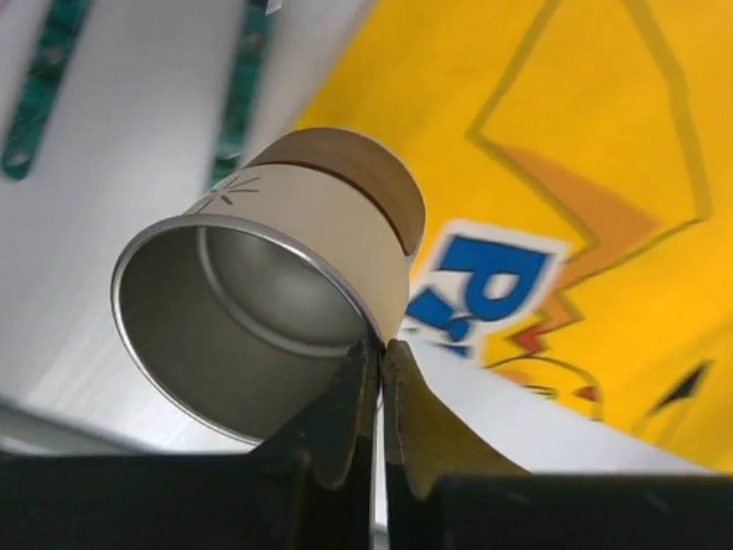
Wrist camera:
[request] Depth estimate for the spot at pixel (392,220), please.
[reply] The spot at pixel (392,220) sits about 16.6 cm away.
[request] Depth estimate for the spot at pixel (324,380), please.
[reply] The spot at pixel (324,380) sits about 18.3 cm away.
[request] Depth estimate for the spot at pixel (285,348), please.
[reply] The spot at pixel (285,348) sits about 18.9 cm away.
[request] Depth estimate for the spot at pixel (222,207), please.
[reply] The spot at pixel (222,207) sits about 13.5 cm away.
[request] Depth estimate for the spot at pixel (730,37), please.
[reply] The spot at pixel (730,37) sits about 26.2 cm away.
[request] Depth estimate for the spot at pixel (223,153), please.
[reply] The spot at pixel (223,153) sits about 24.7 cm away.
